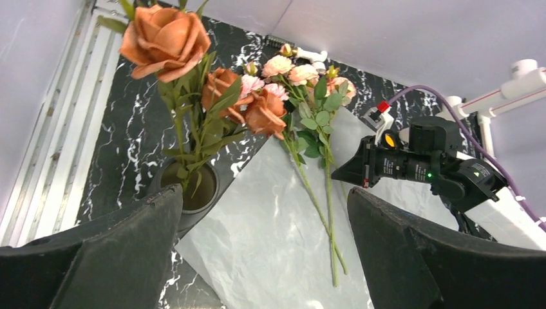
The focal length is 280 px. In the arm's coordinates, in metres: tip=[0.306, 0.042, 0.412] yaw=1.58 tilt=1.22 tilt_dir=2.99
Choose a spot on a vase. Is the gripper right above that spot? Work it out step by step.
Vase: at (197, 201)
Going straight down, the gripper lands at: (177, 230)
Offset right in the image ≈ -0.002 m
Offset up in the image ≈ 0.022 m
Image right, in the arm's axes = (cos(yaw), sin(yaw)) = (cos(1.58), sin(1.58)) = (-0.009, 1.000)
Image up, in the arm's axes = (-sin(yaw), cos(yaw)) = (-1.000, -0.009)
Move = offset right × image right + offset up × image up = -0.002 × (-0.009, 1.000) + 0.022 × (-1.000, -0.009) = (-0.022, -0.002) m
Goal = tip + move = (0.306, 0.042) + (-0.022, -0.002) = (0.284, 0.040) m
Distance to move = √((-0.022)² + (-0.002)²) = 0.022 m
Lined up (within 0.02 m)? 0.022 ≥ 0.02, so no
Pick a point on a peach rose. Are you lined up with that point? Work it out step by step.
Peach rose: at (165, 44)
Going straight down, the gripper lands at: (177, 230)
Offset right in the image ≈ -0.058 m
Offset up in the image ≈ 0.086 m
Image right, in the arm's axes = (cos(yaw), sin(yaw)) = (cos(1.58), sin(1.58)) = (-0.009, 1.000)
Image up, in the arm's axes = (-sin(yaw), cos(yaw)) = (-1.000, -0.009)
Move = offset right × image right + offset up × image up = -0.058 × (-0.009, 1.000) + 0.086 × (-1.000, -0.009) = (-0.085, -0.059) m
Goal = tip + move = (0.306, 0.042) + (-0.085, -0.059) = (0.221, -0.017) m
Distance to move = √((-0.085)² + (-0.059)²) = 0.103 m
Lined up (within 0.02 m)? 0.103 ≥ 0.02, so no
